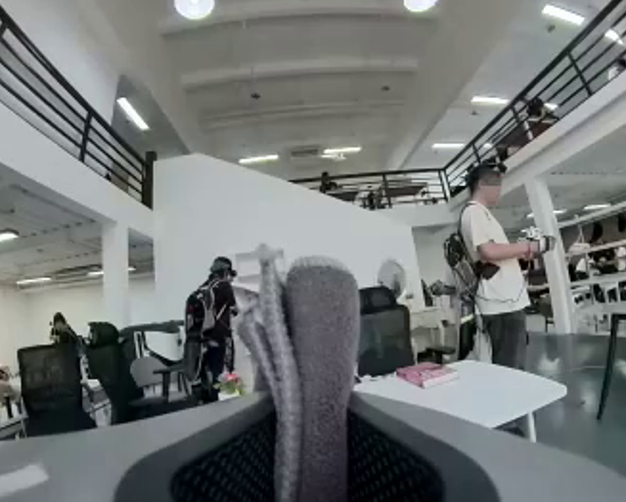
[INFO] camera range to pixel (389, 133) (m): 7.753
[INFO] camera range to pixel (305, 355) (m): 0.084
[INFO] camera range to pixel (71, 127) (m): 2.491
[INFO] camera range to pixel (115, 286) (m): 3.103
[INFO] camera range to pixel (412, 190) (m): 6.091
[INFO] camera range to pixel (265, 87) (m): 5.975
